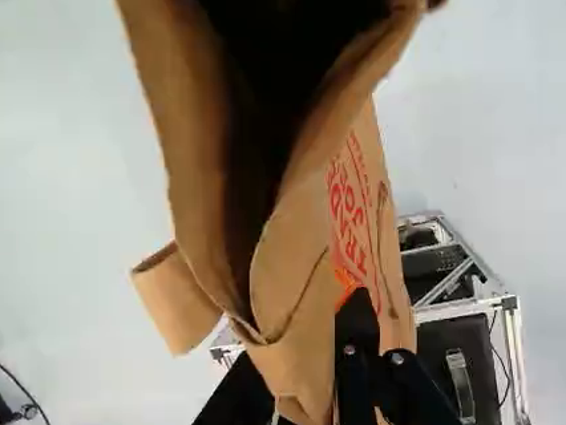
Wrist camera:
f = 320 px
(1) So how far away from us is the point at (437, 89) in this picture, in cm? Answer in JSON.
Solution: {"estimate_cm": 89.6}
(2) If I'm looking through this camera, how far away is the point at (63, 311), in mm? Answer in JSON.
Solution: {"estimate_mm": 1492}
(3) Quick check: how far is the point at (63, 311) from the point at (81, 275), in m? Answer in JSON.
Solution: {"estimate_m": 0.228}
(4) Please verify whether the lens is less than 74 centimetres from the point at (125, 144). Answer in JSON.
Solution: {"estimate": false}
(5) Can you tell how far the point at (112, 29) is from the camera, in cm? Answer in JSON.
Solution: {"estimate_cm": 107.9}
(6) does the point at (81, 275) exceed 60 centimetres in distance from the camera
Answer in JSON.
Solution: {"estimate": true}
